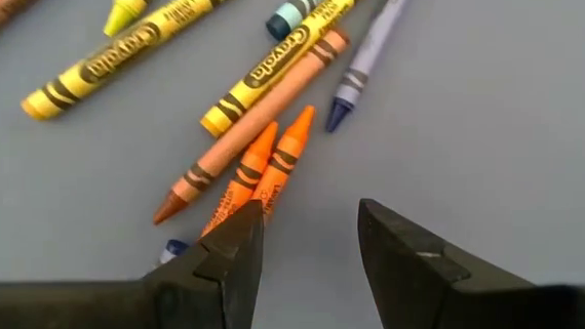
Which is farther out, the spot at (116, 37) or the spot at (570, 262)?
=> the spot at (570, 262)
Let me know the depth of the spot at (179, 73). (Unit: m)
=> 0.113 m
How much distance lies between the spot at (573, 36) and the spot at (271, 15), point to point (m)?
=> 0.120 m
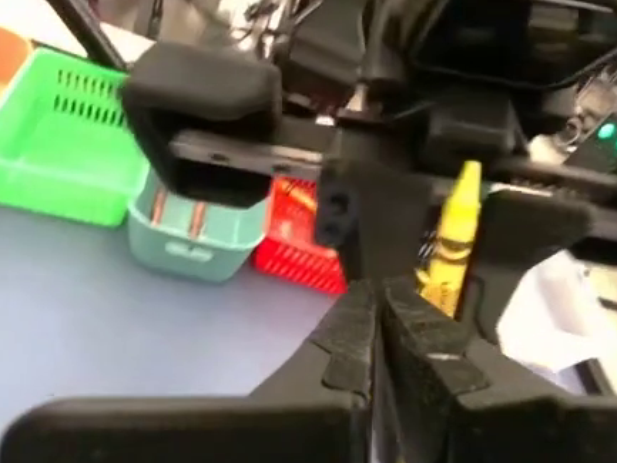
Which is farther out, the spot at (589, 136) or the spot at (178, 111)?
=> the spot at (589, 136)
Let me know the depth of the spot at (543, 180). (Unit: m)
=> 0.148 m
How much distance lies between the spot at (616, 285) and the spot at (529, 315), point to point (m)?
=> 2.408 m
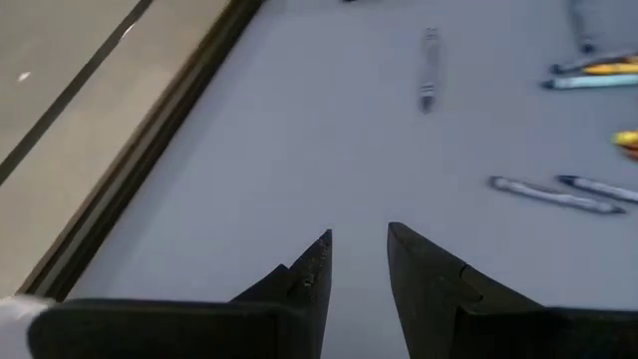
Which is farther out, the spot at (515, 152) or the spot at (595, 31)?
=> the spot at (595, 31)
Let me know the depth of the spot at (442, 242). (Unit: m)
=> 0.229 m
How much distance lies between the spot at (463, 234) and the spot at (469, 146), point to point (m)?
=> 0.074 m
